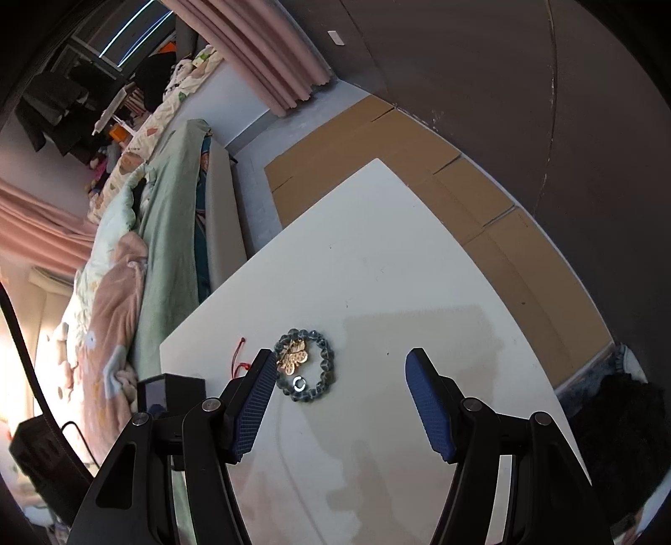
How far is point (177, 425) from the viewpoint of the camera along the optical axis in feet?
0.218

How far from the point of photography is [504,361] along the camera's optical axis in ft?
0.474

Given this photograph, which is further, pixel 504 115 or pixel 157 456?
pixel 504 115

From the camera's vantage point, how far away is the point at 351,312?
21.6 centimetres

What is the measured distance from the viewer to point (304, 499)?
0.177 meters

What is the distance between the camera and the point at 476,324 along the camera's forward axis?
16.2cm

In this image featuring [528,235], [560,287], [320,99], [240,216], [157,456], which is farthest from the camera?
[320,99]

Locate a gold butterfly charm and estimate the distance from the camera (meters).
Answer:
(296, 356), 0.223 meters

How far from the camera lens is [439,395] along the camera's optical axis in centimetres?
8.0

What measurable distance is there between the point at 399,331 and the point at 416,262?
5.6cm

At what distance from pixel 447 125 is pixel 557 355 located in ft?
2.406

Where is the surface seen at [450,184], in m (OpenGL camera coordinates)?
(0.336, 0.315, -0.685)

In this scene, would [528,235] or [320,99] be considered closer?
[528,235]

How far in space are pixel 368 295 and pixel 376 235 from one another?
0.055 m

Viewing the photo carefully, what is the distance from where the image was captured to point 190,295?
0.517m

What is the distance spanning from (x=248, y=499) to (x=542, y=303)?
2.205ft

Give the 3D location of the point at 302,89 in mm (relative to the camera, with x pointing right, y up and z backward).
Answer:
(-210, 1142, -1145)

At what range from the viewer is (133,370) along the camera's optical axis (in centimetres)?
39.6
